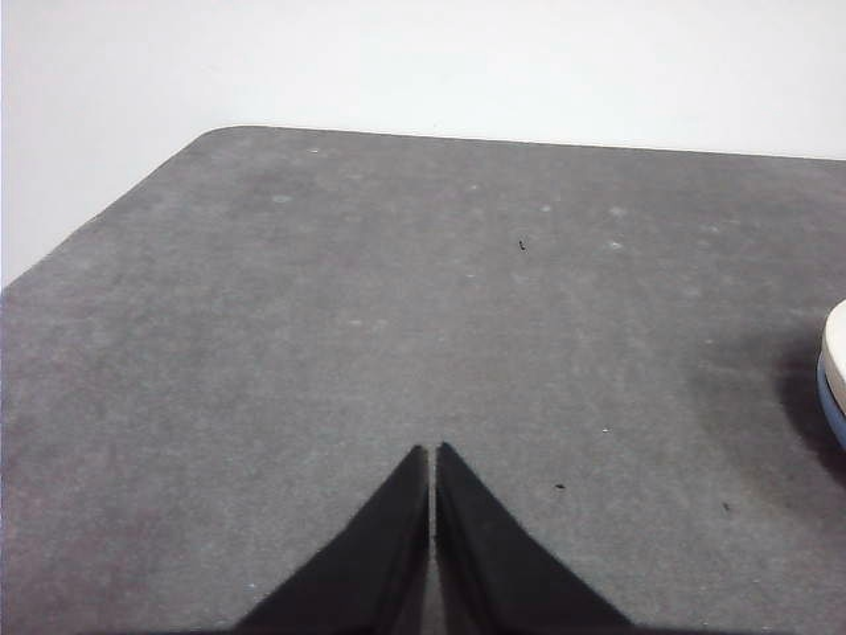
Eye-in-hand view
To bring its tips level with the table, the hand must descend 11.7 cm.
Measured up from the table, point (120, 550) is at 0.0 cm.
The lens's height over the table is 20.9 cm.
